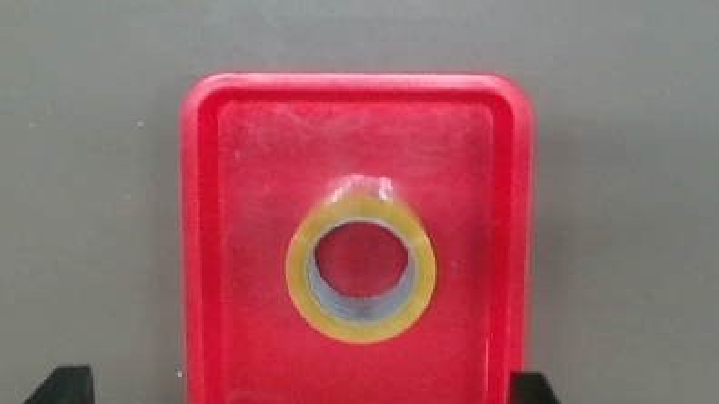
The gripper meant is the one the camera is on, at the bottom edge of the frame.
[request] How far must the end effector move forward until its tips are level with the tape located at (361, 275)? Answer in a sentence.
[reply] The tape located at (361, 275) lies ahead of the gripper tips, along the gripper axis, by 15.7 in.
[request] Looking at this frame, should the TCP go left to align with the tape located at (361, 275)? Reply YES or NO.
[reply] NO
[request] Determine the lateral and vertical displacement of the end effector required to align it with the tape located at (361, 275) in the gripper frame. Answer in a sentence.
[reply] The alignment correction needed for the tape located at (361, 275) in the gripper frame is 0.8 in right and 4.1 in down.
